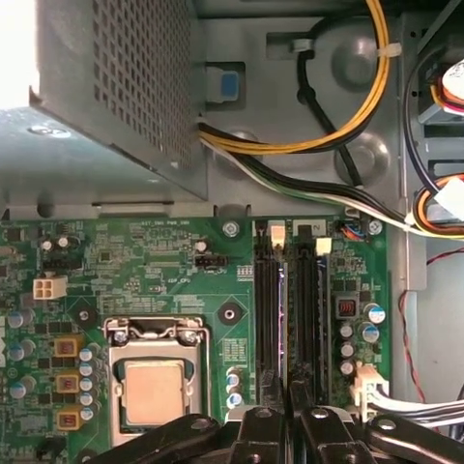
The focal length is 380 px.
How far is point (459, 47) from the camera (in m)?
0.13
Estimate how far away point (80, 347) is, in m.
0.19
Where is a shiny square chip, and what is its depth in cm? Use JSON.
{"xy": [153, 391], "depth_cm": 18.9}
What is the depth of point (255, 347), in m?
0.19
